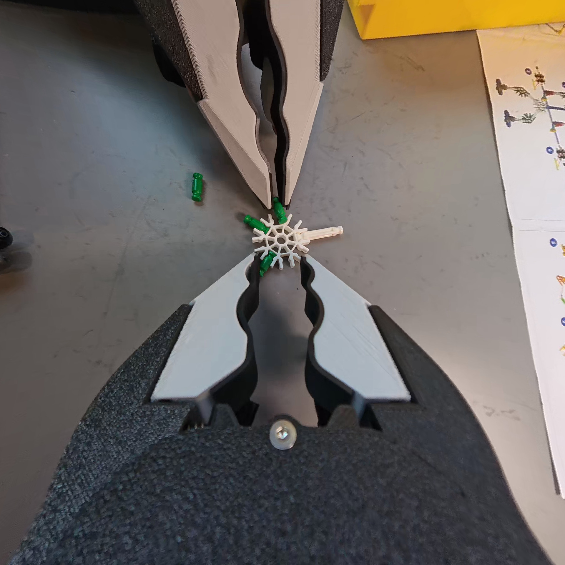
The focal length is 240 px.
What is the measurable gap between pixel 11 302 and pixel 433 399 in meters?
0.21

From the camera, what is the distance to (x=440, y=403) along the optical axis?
0.06 m

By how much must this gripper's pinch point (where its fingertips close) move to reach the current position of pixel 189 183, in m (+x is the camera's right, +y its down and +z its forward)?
(-0.062, -0.052, 0.006)

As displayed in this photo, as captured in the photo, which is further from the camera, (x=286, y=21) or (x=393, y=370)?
(x=286, y=21)

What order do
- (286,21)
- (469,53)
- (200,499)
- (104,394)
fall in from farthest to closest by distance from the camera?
(469,53), (286,21), (104,394), (200,499)

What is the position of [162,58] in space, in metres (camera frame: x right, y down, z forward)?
(-0.059, -0.110, 0.117)

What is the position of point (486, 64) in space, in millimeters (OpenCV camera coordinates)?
(180, -193, 209)

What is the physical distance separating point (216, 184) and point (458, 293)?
0.617 ft

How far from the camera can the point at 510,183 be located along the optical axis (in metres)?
0.19

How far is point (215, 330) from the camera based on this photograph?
0.274ft

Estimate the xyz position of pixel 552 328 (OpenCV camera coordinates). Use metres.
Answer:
(0.200, 0.034, 0.176)

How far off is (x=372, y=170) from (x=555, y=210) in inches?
6.18

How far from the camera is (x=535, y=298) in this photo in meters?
0.18

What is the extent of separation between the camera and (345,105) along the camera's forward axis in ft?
0.60

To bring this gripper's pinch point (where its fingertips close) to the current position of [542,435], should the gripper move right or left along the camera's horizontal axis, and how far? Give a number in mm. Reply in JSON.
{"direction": "right", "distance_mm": 177}

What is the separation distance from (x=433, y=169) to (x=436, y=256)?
7.1cm

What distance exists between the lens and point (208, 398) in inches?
2.48

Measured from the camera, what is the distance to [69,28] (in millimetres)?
165

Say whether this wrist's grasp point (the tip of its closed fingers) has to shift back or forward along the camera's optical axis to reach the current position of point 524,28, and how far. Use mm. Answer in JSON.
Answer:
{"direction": "forward", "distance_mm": 69}

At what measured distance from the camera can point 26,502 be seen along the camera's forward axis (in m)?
0.12

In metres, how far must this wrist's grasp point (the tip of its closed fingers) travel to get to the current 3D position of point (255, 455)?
0.12

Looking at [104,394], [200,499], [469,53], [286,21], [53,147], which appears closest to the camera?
[200,499]

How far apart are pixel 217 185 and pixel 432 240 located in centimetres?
15.9

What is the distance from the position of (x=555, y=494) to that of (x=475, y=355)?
100 mm

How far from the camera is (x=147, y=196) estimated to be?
15.4 cm

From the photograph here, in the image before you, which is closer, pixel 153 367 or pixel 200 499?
pixel 200 499

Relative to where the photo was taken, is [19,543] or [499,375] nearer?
[19,543]
